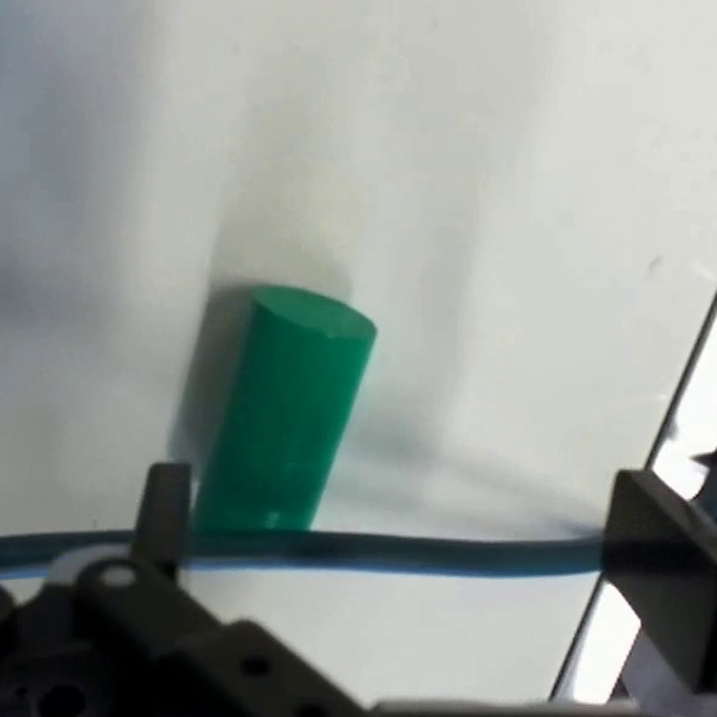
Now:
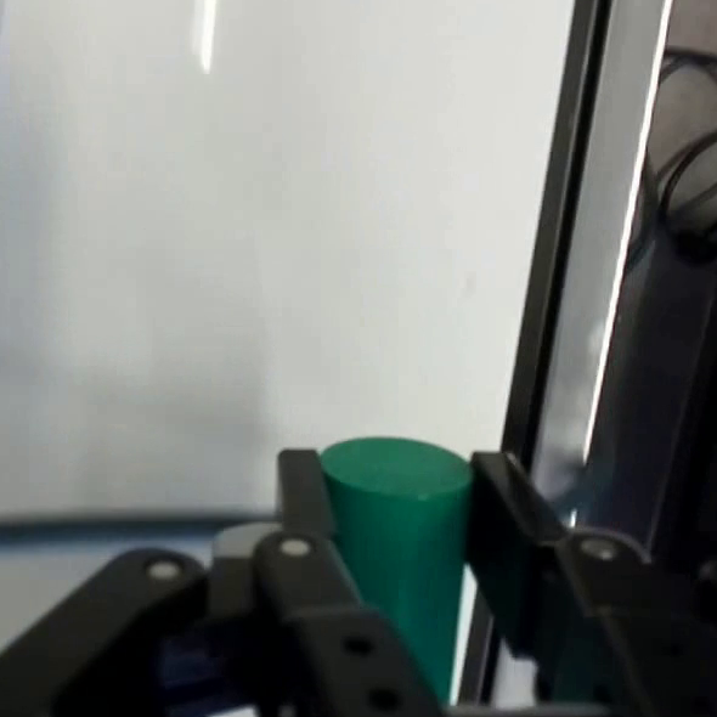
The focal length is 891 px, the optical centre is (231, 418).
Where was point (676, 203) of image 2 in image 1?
out of view
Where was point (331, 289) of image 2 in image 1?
[482, 258]
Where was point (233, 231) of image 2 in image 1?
[372, 175]
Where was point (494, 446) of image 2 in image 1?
[641, 459]
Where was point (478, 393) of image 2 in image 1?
[637, 396]
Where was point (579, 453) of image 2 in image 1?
[713, 442]
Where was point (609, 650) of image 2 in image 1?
on the gripper
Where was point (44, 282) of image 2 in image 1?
[130, 215]
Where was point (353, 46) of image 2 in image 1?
out of view
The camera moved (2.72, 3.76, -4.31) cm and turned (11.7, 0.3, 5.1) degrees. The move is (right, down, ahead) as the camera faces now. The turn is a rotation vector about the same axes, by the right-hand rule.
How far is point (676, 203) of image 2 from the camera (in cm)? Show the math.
Match in image 1: out of view, so can't triangulate
Depth by eye ≈ 104.3 cm
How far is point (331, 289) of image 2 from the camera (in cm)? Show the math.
Match in image 1: (482, 258)
Lens distortion: small
With the camera's turn undone = (482, 258) rotated by (-11.7, -0.3, -5.1) degrees = (466, 421)
Shift in x = 466 - 331 = 135 px
Pixels from centre = 466 - 231 = 235 px
Depth = (focal length × move right - pixels from centre × move ahead) / shift = (891 × 2.72 - 235 × (-4.31)) / 135 = (2423.52 - (-1012.85)) / 135 = 3436.37 / 135 = 25.5 cm
